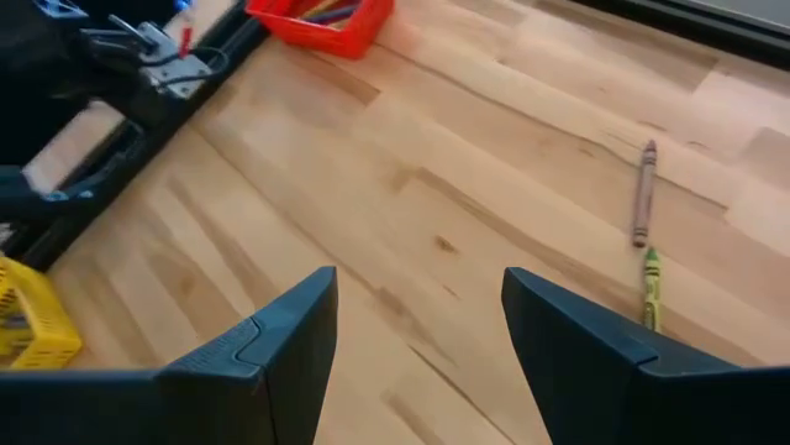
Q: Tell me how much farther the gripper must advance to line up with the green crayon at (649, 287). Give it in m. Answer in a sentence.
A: The forward offset of the green crayon at (649, 287) from the gripper's fingertips along the tool axis is 0.158 meters.
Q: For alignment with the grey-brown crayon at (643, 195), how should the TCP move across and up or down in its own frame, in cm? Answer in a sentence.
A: The alignment correction needed for the grey-brown crayon at (643, 195) in the gripper's frame is 18.7 centimeters right and 3.5 centimeters down.
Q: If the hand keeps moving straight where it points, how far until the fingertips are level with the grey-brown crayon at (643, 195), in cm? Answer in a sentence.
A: The along-axis distance from the fingertips to the grey-brown crayon at (643, 195) works out to 20.5 centimeters.
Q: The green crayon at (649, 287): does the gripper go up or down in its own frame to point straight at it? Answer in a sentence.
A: In the gripper's own frame, the vertical direction toward the green crayon at (649, 287) is down.
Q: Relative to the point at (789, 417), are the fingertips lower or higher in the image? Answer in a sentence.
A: In the image, the fingertips appear higher than the point at (789, 417).
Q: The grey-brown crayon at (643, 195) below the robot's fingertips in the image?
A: No.
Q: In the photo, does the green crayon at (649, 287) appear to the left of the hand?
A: No
